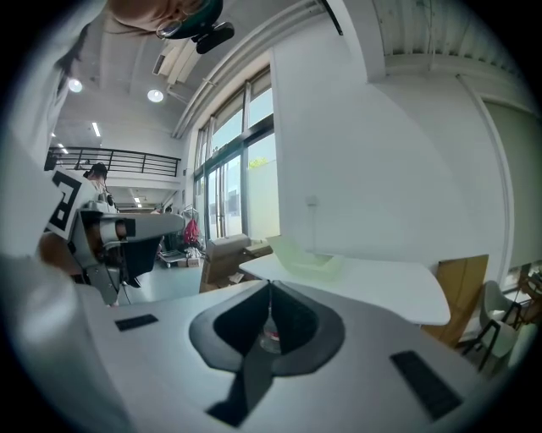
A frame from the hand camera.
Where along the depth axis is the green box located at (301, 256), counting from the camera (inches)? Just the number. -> 37.1
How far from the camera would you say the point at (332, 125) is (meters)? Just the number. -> 0.974
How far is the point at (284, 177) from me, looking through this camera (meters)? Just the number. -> 1.324
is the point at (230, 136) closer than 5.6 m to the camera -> Yes
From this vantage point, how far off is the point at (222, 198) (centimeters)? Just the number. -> 267.7
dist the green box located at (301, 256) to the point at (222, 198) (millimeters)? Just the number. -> 2333
